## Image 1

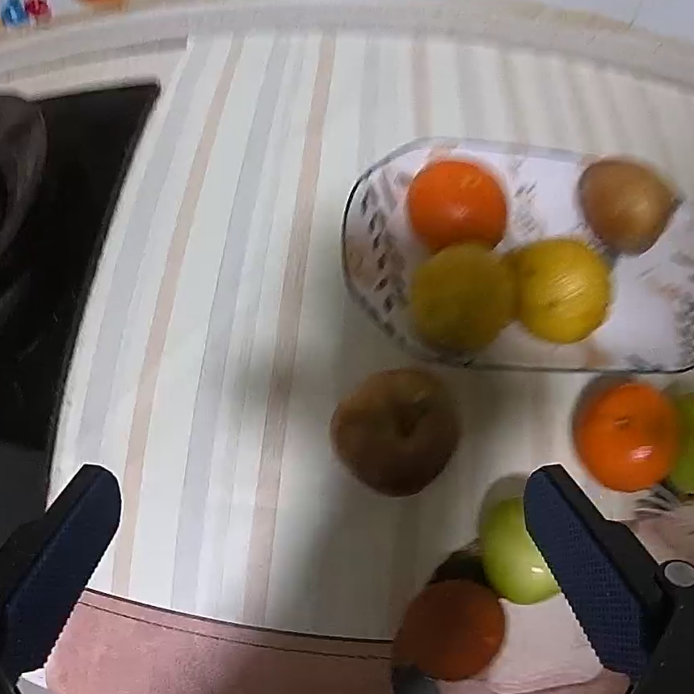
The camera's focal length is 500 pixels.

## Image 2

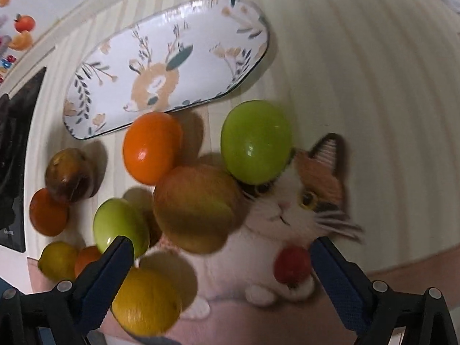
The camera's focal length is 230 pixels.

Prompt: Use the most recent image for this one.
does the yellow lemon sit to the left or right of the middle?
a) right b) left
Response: b) left

